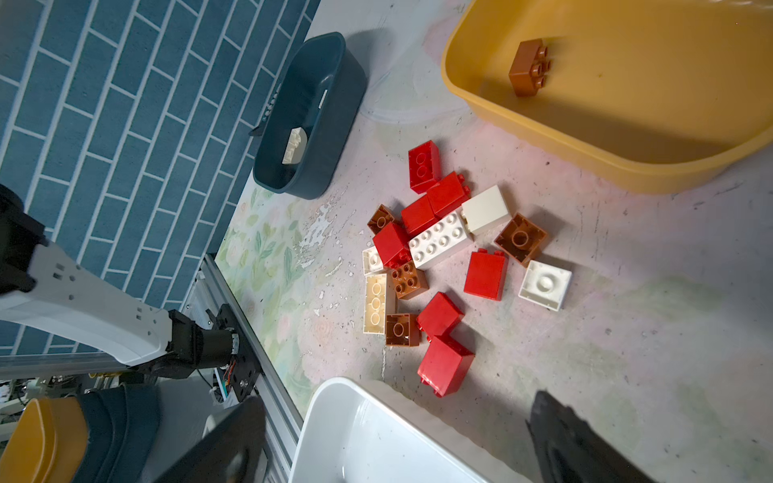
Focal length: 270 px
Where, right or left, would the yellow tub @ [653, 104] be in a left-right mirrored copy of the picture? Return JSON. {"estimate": "left"}
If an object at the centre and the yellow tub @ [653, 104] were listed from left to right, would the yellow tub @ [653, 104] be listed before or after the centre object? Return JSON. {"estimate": "after"}
